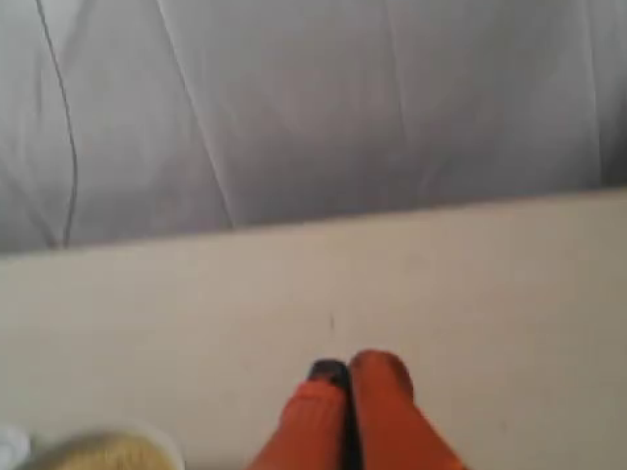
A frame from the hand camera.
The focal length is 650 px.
distance camera pixel (x=533, y=343)
Answer in a sentence. Answer: Pixel (x=533, y=343) sits 49.0 cm from the camera.
Does pixel (x=483, y=380) fall at a range of less than 90 cm from the camera? Answer: Yes
Give me the depth of pixel (x=322, y=234). Answer in a sentence. Answer: Pixel (x=322, y=234) lies at roughly 68.4 cm from the camera.
Is pixel (x=54, y=167) less than 44 cm out from the lens? Answer: No
Depth estimate for pixel (x=230, y=123), please. Answer in a sentence. Answer: The photo places pixel (x=230, y=123) at a depth of 77.6 cm.
What distance is pixel (x=86, y=297) from the camera at? Answer in a sentence. Answer: Measured from the camera, pixel (x=86, y=297) is 65.7 cm away.
